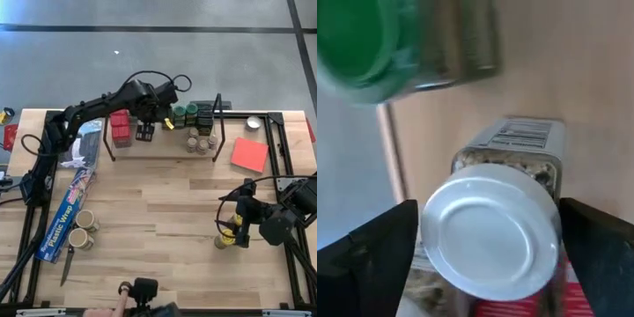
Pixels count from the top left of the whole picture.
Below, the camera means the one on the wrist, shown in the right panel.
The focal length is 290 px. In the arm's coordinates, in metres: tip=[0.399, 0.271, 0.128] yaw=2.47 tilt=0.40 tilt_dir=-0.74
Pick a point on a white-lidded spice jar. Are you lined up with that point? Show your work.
White-lidded spice jar: at (488, 233)
Spot straight below the gripper: (490, 210)
Offset right in the picture ≈ 0.008 m
Offset up in the picture ≈ 0.006 m (measured parallel to the ground, though from here the point appears below the landing spot)
Picture right, in the arm's axes = (cos(yaw), sin(yaw)) = (cos(2.47), sin(2.47)) = (-0.783, 0.622)
Picture up, in the arm's axes = (-sin(yaw), cos(yaw)) = (-0.622, -0.783)
Move = offset right * picture right + offset up * picture up = 0.008 * (-0.783, 0.622) + 0.006 * (-0.622, -0.783) = (-0.010, 0.000) m
Goal = tip + move = (0.399, 0.271) + (-0.010, 0.000) = (0.389, 0.271) m
Distance to move = sqrt((-0.010)^2 + 0.000^2) = 0.010 m
Lined up (within 0.02 m)? 0.010 < 0.02, so yes
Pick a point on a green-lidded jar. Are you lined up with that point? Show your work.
Green-lidded jar: at (357, 40)
Spot straight below the gripper: (490, 210)
Offset right in the picture ≈ -0.029 m
Offset up in the picture ≈ 0.060 m
Picture right, in the arm's axes = (cos(yaw), sin(yaw)) = (cos(2.47), sin(2.47)) = (-0.783, 0.622)
Picture up, in the arm's axes = (-sin(yaw), cos(yaw)) = (-0.622, -0.783)
Move = offset right * picture right + offset up * picture up = -0.029 * (-0.783, 0.622) + 0.060 * (-0.622, -0.783) = (-0.015, -0.065) m
Goal = tip + move = (0.399, 0.271) + (-0.015, -0.065) = (0.384, 0.206) m
Distance to move = sqrt((-0.015)^2 + (-0.065)^2) = 0.067 m
Lined up (within 0.02 m)? 0.067 >= 0.02, so no
